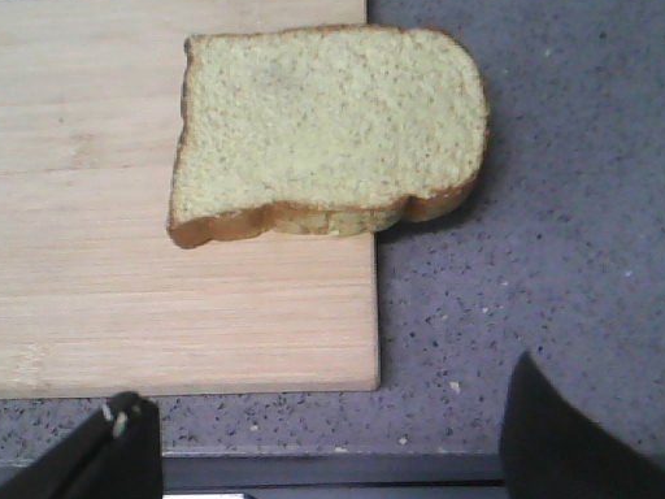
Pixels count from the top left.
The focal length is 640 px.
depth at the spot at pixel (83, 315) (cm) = 27.4
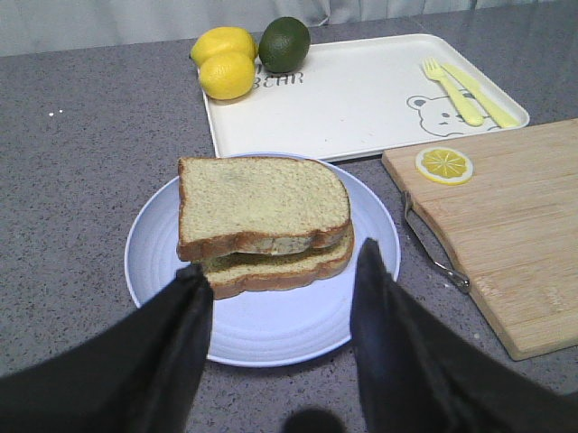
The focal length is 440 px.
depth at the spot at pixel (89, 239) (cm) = 40.7
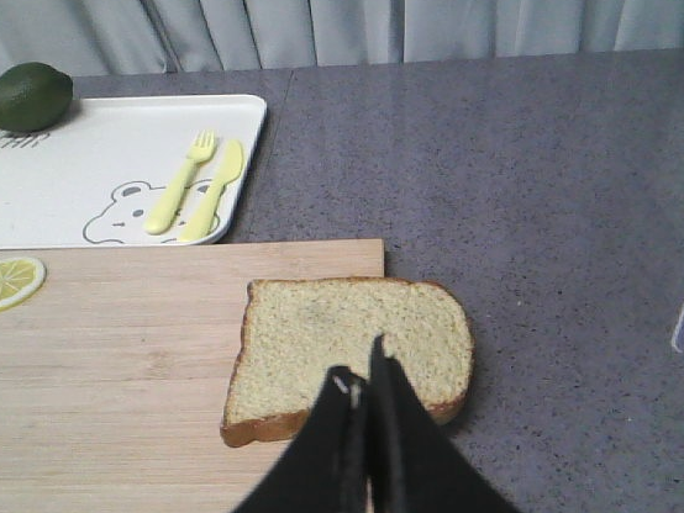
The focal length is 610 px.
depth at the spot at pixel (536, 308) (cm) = 42.1
